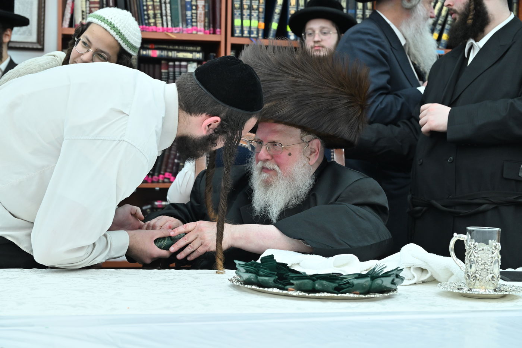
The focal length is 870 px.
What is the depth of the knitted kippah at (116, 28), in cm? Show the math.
Opposite edges: (89, 14), (138, 50)
True size ≈ 19.2 cm
Size in pixels = √((138 - 89)² + (50 - 14)²) = 61 px
Distance = focal length × true size / size in pixels = 870 × 19.2 / 61 = 273.8 cm
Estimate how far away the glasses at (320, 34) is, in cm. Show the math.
Opposite edges: (302, 36), (338, 32)
True size ≈ 15.6 cm
Size in pixels = √((338 - 302)² + (36 - 32)²) = 36 px
Distance = focal length × true size / size in pixels = 870 × 15.6 / 36 = 377.0 cm
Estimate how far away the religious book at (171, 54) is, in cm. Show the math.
Opposite edges: (139, 52), (203, 55)
True size ≈ 29.8 cm
Size in pixels = √((203 - 139)² + (55 - 52)²) = 64 px
Distance = focal length × true size / size in pixels = 870 × 29.8 / 64 = 405.1 cm
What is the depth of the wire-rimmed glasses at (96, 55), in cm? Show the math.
Opposite edges: (75, 39), (108, 62)
True size ≈ 12.4 cm
Size in pixels = √((108 - 75)² + (62 - 39)²) = 40 px
Distance = focal length × true size / size in pixels = 870 × 12.4 / 40 = 269.7 cm
